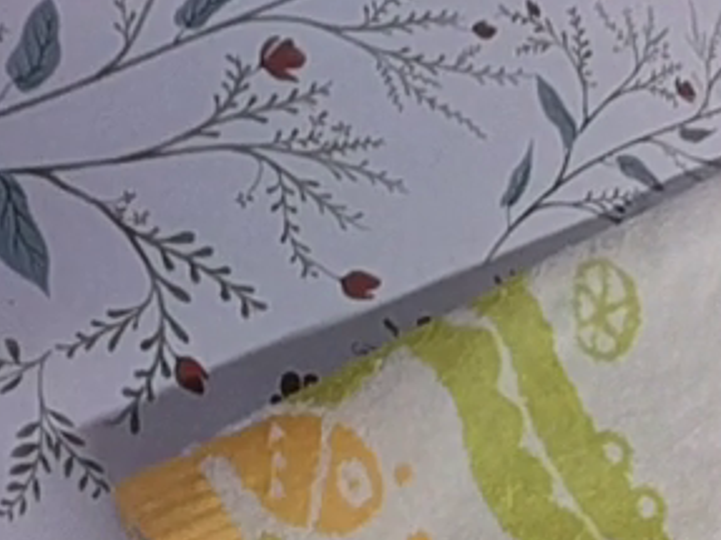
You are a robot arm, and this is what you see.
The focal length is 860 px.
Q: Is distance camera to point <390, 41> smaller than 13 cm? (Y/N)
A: N
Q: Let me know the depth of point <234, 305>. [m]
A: about 0.233 m
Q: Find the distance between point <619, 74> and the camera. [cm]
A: about 31.7 cm
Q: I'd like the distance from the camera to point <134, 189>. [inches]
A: about 9.1 in
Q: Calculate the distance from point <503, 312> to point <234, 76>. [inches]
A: about 4.2 in
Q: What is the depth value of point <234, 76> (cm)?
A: about 25.2 cm
